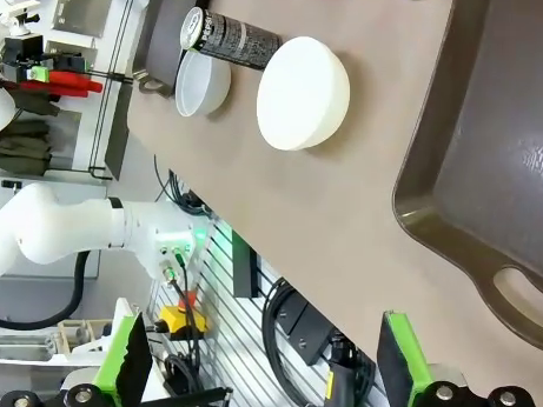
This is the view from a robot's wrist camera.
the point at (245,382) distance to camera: 77.9 centimetres
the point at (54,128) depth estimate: 404.9 centimetres
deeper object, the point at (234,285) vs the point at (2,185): The point at (2,185)
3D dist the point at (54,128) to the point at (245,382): 411.1 centimetres
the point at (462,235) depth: 29.7 centimetres
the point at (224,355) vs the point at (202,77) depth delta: 22.8 centimetres
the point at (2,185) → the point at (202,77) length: 419.4 centimetres
